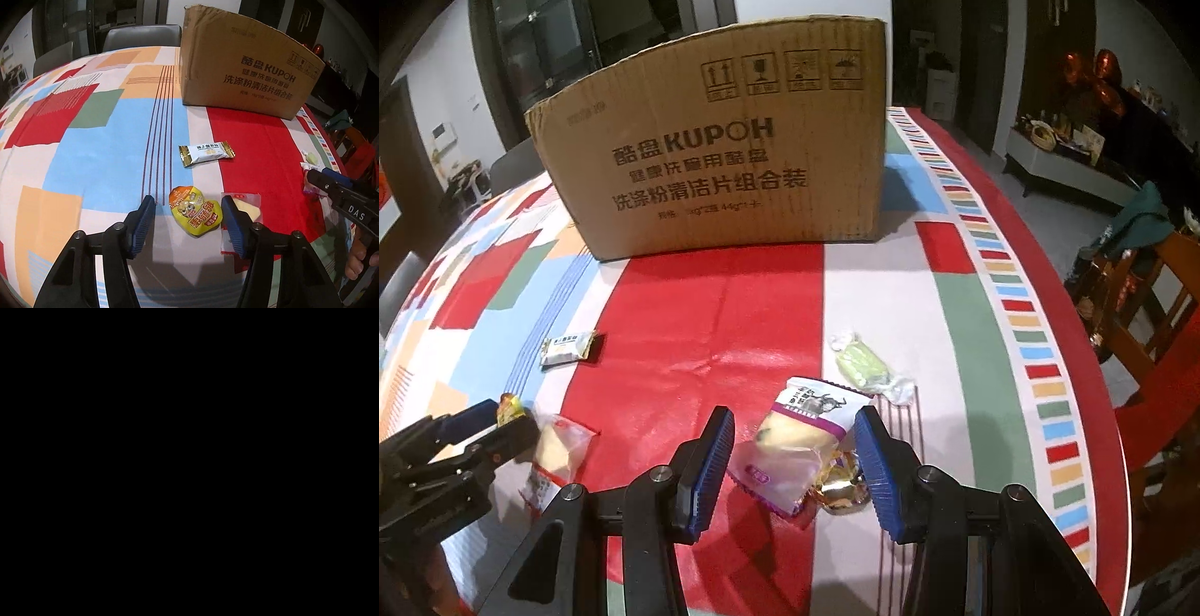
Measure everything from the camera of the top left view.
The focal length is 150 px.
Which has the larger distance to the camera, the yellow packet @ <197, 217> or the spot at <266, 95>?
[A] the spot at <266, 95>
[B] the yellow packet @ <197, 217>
A
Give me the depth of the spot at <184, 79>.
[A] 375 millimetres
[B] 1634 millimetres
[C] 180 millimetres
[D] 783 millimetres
C
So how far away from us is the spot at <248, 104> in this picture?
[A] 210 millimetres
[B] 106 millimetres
A
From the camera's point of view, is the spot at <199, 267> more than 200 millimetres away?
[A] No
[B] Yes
A
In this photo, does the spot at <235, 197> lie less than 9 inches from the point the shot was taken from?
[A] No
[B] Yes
B
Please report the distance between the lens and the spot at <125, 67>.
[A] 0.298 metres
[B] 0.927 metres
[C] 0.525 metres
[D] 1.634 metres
A
